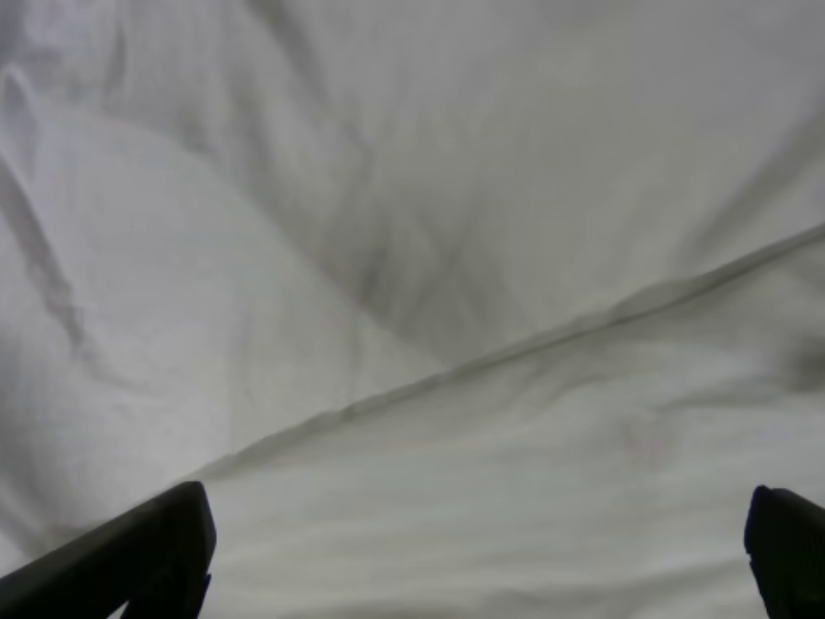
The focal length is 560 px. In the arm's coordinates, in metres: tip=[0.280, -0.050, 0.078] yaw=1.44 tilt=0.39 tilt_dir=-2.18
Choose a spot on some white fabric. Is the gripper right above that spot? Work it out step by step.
White fabric: at (299, 198)
Spot straight below the gripper: (590, 352)
Error right in the picture ≈ -0.109 m
Error up in the picture ≈ 0.044 m
Picture right, in the arm's axes = (cos(yaw), sin(yaw)) = (cos(1.44), sin(1.44)) = (0.130, 0.991)
Picture up, in the arm's axes = (-sin(yaw), cos(yaw)) = (-0.991, 0.130)
Move = error right · picture right + error up · picture up = -0.109 · (0.130, 0.991) + 0.044 · (-0.991, 0.130) = (-0.058, -0.102) m
New position = tip + move = (0.280, -0.050) + (-0.058, -0.102) = (0.222, -0.152) m
Distance to move = √((-0.058)² + (-0.102)²) = 0.117 m
Lined up (within 0.02 m)? 0.117 ≥ 0.02, so no
